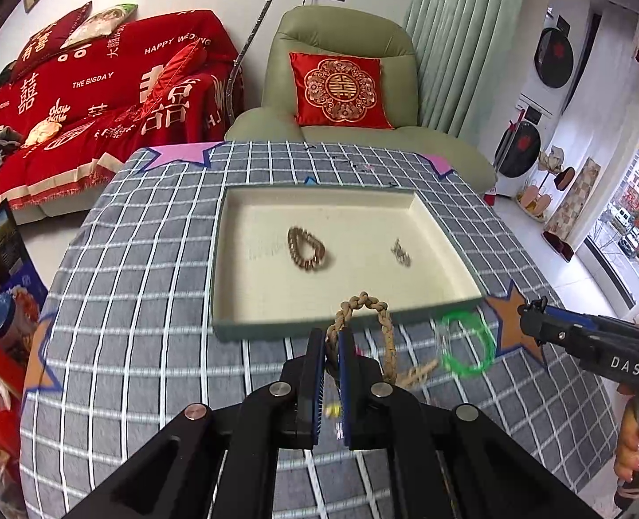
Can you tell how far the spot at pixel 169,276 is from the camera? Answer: 27.0 centimetres
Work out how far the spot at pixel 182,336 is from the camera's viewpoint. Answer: 22.6 centimetres
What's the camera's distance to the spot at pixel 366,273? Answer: 31.1 centimetres
